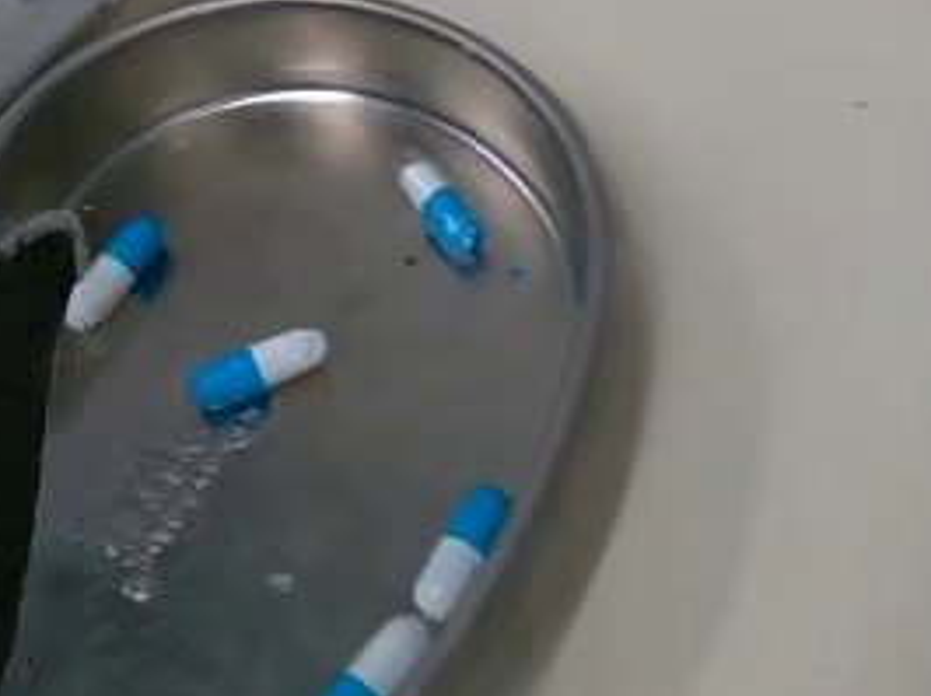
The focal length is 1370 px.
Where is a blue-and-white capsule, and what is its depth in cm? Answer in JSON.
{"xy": [463, 529], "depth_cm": 18.8}
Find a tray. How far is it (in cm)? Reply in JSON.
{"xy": [215, 564], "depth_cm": 19.4}
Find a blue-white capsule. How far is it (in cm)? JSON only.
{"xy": [456, 232], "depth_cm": 22.4}
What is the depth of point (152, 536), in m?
0.198
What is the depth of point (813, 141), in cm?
23.4
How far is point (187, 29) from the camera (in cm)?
24.8
